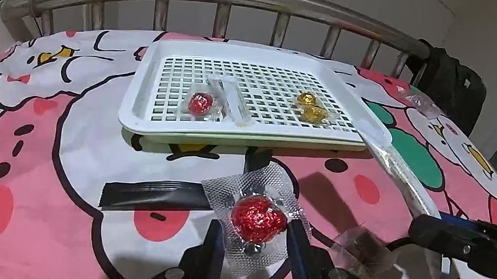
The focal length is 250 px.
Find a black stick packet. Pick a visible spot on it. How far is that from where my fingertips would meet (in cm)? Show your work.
Where the fingertips would meet: pixel (254, 228), depth ~ 13.1 cm
Black stick packet: pixel (155, 195), depth ~ 18.2 cm
Ahead = object depth - fingertip depth = 18.2 - 13.1 = 5.1 cm
Right of the fingertips ~ -7.6 cm
Down from the fingertips ~ -0.9 cm
Straight-line distance = sqrt(ahead**2 + right**2 + down**2) = sqrt(5.1**2 + (-7.6)**2 + (-0.9)**2) = 9.2 cm
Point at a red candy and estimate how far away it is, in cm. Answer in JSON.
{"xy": [200, 103], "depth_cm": 25.6}
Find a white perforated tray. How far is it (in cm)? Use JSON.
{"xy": [145, 85], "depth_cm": 26.7}
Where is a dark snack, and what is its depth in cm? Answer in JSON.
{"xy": [363, 251], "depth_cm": 18.3}
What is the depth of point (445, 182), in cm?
31.4
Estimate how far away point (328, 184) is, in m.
0.250
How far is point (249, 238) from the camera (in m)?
0.119
